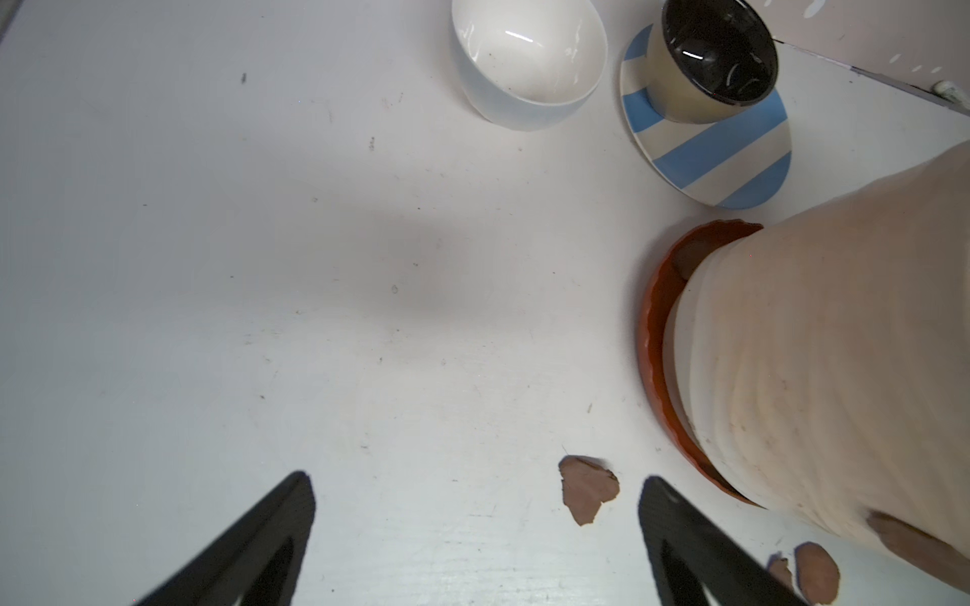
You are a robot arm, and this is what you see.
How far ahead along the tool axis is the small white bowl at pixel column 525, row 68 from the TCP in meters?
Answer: 0.280m
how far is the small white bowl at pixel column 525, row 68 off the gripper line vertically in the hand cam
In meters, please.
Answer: 0.119m up
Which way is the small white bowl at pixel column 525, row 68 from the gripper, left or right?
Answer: Right
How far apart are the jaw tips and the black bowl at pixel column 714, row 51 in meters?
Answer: 0.403m
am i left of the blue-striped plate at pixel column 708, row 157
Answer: Yes
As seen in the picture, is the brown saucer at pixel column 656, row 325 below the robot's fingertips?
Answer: No
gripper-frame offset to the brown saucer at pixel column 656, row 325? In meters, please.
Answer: 0.141m to the right, then 0.054m down, then 0.170m forward
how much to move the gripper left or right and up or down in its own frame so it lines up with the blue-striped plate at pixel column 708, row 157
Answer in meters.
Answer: 0.226m to the right, then 0.051m up
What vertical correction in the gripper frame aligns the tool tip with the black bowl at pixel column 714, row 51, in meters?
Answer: 0.135m up
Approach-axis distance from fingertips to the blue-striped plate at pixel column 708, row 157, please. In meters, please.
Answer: 0.294m
